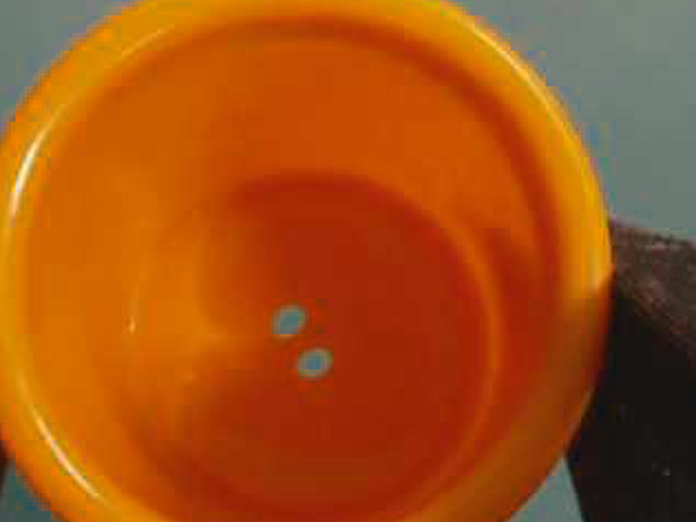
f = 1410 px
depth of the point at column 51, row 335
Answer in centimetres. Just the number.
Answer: 13
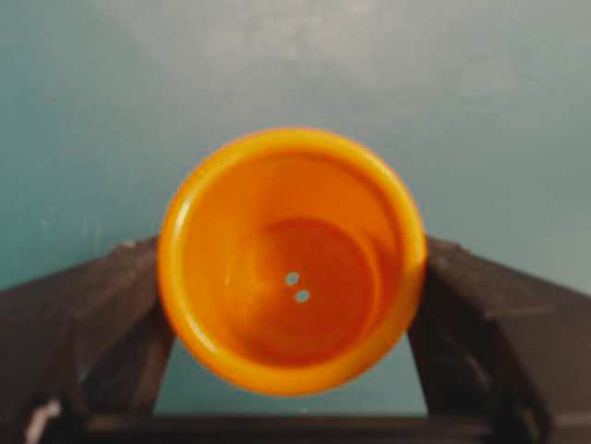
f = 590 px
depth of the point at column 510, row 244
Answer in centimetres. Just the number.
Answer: 23
